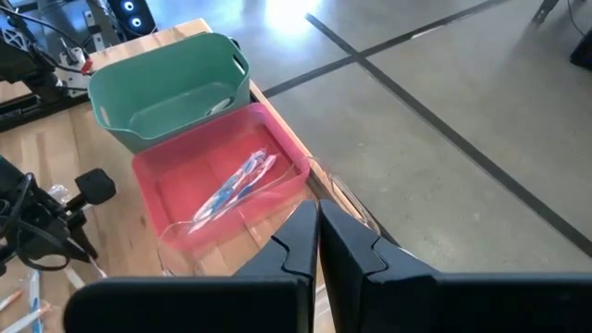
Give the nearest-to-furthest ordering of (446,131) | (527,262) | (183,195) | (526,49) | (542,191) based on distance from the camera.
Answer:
(183,195)
(527,262)
(542,191)
(446,131)
(526,49)

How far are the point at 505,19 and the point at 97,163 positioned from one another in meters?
2.868

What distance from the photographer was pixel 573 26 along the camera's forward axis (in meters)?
2.200

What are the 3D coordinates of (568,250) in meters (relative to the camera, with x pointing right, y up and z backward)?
(1.184, -0.371, -1.291)

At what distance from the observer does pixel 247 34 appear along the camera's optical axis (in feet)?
7.578

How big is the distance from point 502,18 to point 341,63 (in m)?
1.373

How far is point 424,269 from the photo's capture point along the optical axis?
0.061 metres

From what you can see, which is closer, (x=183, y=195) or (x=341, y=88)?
(x=183, y=195)

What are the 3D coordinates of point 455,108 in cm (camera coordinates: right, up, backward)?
(96.0, 33.2, -178.8)

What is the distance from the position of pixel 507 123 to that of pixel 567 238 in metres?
0.681

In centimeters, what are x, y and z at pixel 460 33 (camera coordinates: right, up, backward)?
(122.7, 96.7, -221.4)

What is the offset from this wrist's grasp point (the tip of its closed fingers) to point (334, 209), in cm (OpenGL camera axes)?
(0.2, 0.4, 1.2)

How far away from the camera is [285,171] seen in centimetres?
55.3

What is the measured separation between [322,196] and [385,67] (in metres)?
1.749

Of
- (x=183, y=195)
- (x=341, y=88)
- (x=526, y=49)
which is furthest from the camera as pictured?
(x=526, y=49)

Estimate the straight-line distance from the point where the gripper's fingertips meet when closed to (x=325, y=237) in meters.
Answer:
0.018

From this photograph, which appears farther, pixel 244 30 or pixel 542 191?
pixel 244 30

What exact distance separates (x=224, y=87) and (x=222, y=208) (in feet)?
1.005

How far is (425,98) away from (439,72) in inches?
11.22

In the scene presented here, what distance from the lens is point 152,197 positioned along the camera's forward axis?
1.630 feet

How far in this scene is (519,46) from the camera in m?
2.099

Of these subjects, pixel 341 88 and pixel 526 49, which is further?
pixel 526 49

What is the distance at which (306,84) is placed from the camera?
195.0cm

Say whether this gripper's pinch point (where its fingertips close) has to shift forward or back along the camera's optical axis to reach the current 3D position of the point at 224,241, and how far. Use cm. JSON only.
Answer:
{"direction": "forward", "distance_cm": 37.5}

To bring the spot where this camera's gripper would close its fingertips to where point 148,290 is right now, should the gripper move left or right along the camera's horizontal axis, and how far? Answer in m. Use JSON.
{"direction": "left", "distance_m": 0.027}

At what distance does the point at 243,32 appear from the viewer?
7.612ft

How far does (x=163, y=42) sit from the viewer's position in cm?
80.5
